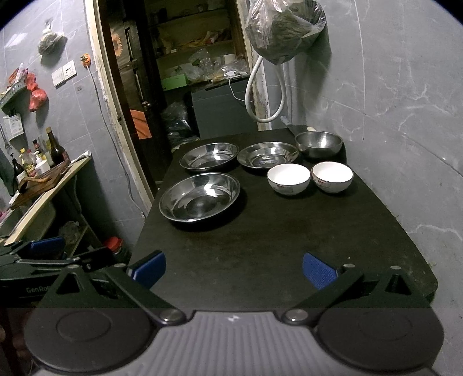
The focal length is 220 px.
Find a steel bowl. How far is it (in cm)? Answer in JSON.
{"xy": [205, 195], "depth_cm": 46.1}
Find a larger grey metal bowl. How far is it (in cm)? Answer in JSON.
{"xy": [264, 156], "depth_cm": 58.2}
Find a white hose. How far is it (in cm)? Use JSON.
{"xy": [274, 116], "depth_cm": 89.4}
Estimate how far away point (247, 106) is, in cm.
82.6
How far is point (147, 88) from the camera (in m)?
1.507
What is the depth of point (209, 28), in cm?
157.7
